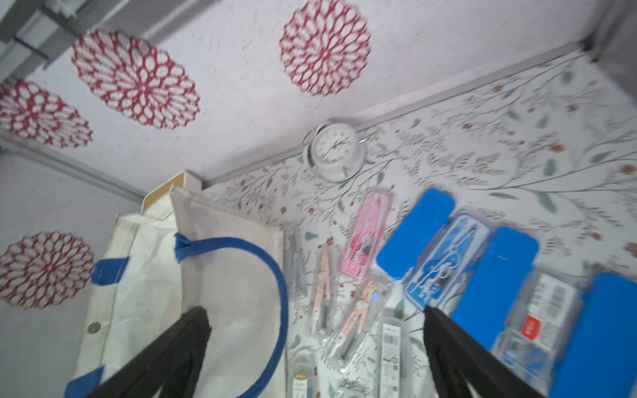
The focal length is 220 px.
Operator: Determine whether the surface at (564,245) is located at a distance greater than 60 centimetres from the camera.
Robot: no
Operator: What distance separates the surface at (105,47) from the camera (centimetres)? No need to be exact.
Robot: roughly 39 centimetres
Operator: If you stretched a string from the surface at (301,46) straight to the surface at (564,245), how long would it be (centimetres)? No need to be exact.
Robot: roughly 50 centimetres
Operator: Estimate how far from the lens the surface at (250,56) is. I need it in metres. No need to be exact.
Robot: roughly 0.43 metres
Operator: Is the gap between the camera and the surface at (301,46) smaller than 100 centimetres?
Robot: yes
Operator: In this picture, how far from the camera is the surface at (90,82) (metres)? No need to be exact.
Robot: roughly 0.44 metres
